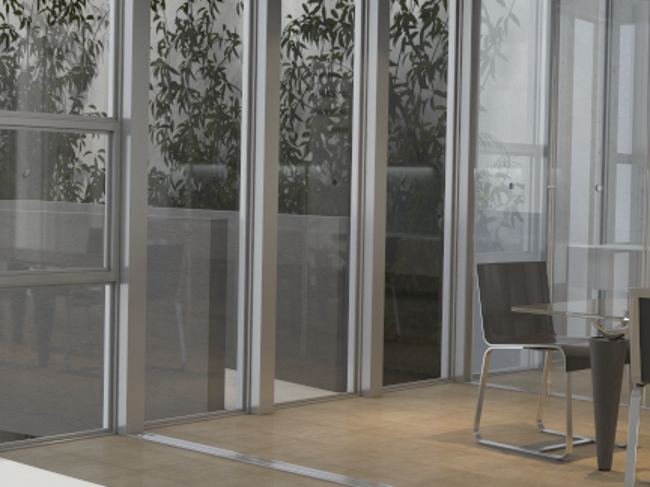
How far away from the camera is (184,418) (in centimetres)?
735

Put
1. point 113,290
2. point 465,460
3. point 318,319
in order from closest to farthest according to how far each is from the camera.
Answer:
1. point 465,460
2. point 113,290
3. point 318,319

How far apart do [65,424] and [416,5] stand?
3534 mm

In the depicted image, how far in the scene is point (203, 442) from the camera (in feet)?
22.3

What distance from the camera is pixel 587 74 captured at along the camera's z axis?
814cm

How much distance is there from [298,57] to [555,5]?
5.62 feet

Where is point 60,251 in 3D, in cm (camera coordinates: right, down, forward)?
(-130, 4, 675)

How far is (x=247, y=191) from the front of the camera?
759 cm

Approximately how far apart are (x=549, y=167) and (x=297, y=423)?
2359 mm

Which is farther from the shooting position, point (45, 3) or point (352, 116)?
point (352, 116)

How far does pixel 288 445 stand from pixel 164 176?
159cm

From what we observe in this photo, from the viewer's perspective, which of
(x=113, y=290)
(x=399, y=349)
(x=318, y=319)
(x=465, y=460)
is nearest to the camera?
(x=465, y=460)

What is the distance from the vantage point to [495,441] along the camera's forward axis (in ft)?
22.6

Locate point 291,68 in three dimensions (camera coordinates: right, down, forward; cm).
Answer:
(-19, -102, 779)

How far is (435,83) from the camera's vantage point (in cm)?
872

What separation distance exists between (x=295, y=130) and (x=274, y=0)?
0.78m

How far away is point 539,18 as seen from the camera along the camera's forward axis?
330 inches

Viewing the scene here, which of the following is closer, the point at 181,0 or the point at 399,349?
the point at 181,0

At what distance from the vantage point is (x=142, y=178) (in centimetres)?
693

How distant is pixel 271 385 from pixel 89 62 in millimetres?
2102

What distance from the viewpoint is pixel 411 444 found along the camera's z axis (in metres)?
6.78

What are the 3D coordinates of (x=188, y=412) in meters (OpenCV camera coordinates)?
(-0.74, 0.92, 7.37)

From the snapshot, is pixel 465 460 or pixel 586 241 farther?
pixel 586 241
